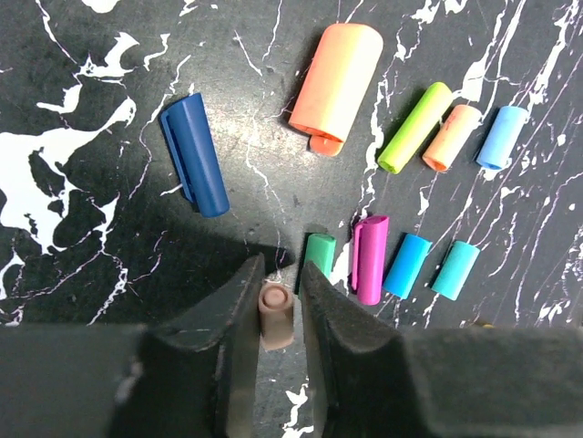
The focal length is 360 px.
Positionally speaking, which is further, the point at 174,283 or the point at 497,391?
the point at 174,283

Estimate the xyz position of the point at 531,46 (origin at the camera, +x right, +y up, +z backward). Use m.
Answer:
(0.124, 0.088, -0.177)

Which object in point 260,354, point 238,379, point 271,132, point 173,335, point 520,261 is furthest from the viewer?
point 520,261

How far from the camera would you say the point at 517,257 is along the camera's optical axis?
21.6 centimetres

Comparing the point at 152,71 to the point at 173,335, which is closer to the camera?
the point at 173,335

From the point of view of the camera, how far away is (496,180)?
0.629ft

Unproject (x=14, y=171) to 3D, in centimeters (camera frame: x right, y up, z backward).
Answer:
(-8.5, 1.6, -11.0)

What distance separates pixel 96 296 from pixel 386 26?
0.154 metres

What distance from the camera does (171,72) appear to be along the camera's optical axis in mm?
120

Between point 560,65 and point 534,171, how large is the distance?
0.184 feet

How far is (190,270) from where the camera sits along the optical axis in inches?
5.52

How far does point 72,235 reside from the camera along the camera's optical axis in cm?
12.1

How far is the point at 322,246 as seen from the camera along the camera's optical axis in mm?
150

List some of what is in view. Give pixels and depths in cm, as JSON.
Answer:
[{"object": "small brown cap", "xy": [276, 318], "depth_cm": 13.4}]

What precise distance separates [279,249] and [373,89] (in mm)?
78

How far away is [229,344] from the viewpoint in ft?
0.260

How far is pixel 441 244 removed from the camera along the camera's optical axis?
0.188 m

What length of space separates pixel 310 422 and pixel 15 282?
0.149m
